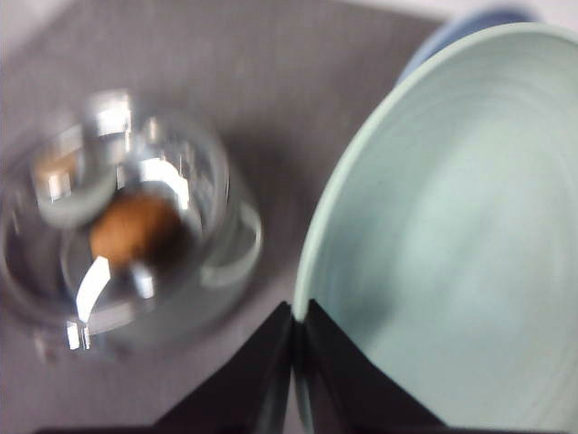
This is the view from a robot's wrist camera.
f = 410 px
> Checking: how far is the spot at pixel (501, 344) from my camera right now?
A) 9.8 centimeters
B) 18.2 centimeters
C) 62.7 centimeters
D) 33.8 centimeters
B)
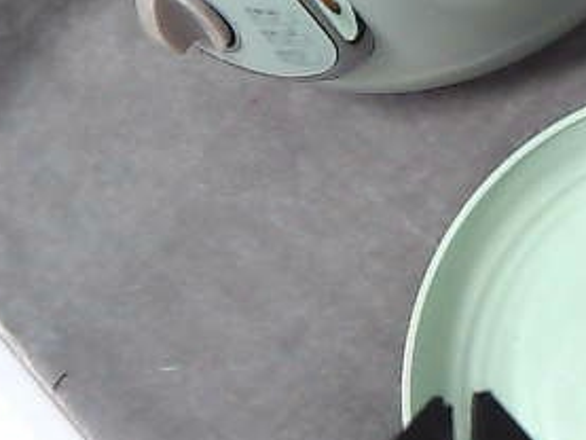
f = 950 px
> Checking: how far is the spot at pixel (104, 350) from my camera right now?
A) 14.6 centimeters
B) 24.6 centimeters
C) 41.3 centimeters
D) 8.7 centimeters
C)
